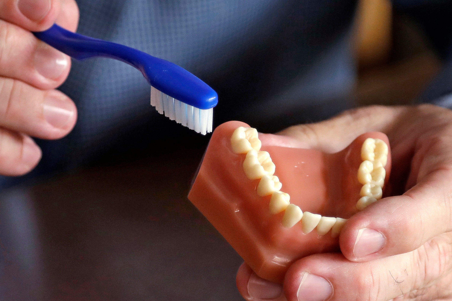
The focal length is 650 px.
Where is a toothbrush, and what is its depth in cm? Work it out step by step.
Pixel: (155, 70)
Edge pixels: (52, 26), (212, 112)
Apparent span = sqrt((212 - 52)^2 + (112 - 26)^2) = 182 px
Real span ≈ 6.7 cm
Depth = focal length * real span / apparent span = 650 * 6.7 / 182 = 23.9 cm
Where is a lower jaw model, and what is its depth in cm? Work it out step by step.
Pixel: (285, 194)
Edge pixels: (192, 202), (386, 181)
Apparent span = sqrt((386 - 192)^2 + (202 - 181)^2) = 195 px
Real span ≈ 7.4 cm
Depth = focal length * real span / apparent span = 650 * 7.4 / 195 = 24.7 cm
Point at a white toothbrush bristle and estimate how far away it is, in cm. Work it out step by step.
Pixel: (182, 112)
Edge pixels: (150, 96), (212, 127)
Apparent span = sqrt((212 - 150)^2 + (127 - 96)^2) = 69 px
Real span ≈ 2.6 cm
Depth = focal length * real span / apparent span = 650 * 2.6 / 69 = 24.5 cm
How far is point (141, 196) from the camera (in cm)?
33.1
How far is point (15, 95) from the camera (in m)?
0.287
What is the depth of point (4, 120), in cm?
29.2
